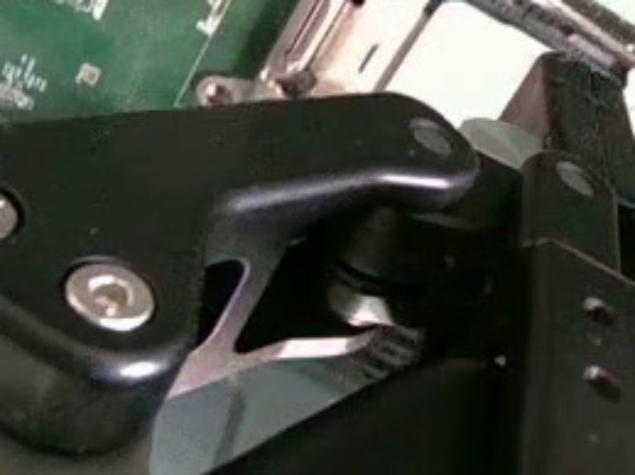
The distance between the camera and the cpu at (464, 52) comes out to 18.3cm.
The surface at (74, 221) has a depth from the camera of 8.4cm.
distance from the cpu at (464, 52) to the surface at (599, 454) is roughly 12.1cm
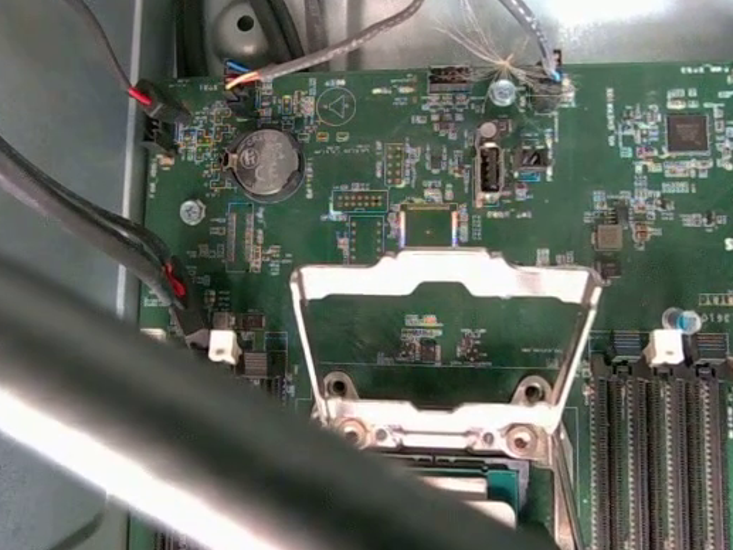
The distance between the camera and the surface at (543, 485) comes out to 15.5cm.
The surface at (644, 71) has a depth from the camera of 16.2cm.
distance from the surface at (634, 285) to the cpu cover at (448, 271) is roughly 7.6cm
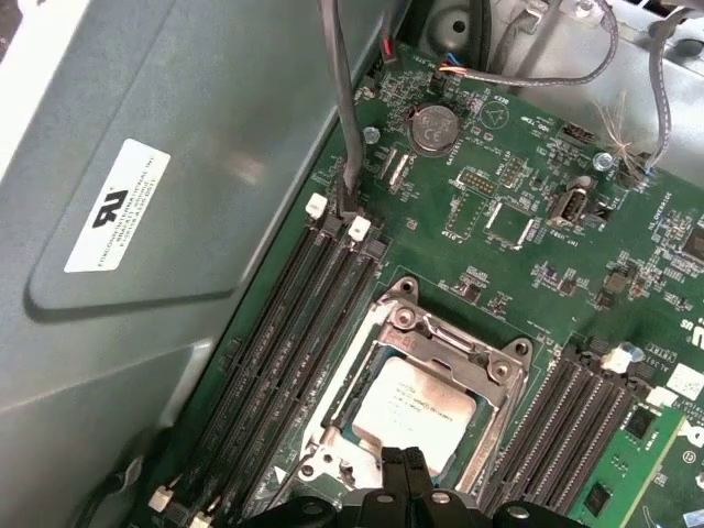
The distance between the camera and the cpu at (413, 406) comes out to 18.2cm.
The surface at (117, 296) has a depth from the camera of 10.7cm.
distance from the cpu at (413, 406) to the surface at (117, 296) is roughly 12.3cm
